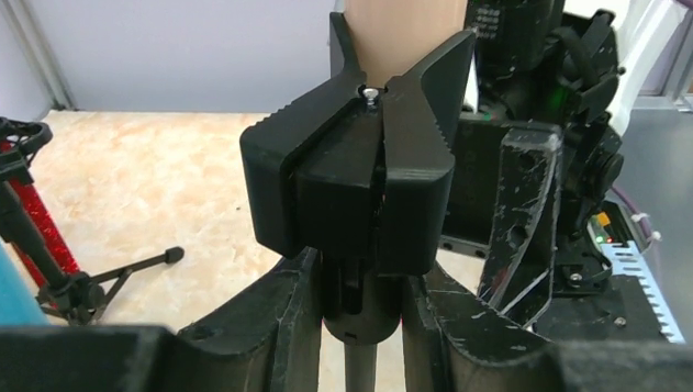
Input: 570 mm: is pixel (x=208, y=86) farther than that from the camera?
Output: Yes.
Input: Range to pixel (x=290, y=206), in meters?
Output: 0.088 m.
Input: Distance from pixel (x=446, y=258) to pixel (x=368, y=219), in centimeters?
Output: 43.8 cm.
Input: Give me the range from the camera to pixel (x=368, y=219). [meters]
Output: 0.086 m.
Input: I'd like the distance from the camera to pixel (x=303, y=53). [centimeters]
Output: 76.2 cm.
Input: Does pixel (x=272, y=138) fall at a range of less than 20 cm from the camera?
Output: Yes.
